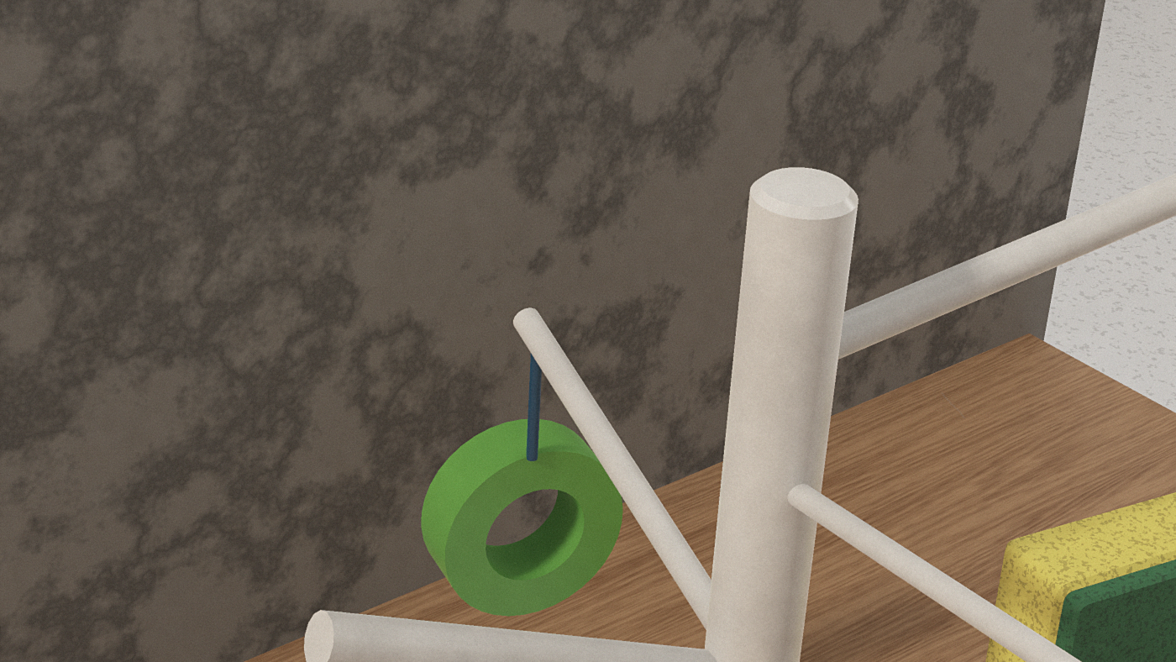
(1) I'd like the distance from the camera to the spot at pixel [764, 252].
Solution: 17.8 in
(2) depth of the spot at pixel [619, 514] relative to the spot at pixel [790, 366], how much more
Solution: 7.2 in
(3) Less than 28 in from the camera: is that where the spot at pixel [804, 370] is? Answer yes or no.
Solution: yes
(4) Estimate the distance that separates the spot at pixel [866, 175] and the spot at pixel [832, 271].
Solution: 16.2 in
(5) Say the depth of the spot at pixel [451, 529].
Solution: 24.4 in
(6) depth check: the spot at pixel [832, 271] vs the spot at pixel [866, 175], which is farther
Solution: the spot at pixel [866, 175]
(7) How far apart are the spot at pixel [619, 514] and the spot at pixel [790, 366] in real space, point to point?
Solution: 7.5 in
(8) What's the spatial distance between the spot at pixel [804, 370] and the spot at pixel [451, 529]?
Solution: 7.3 in
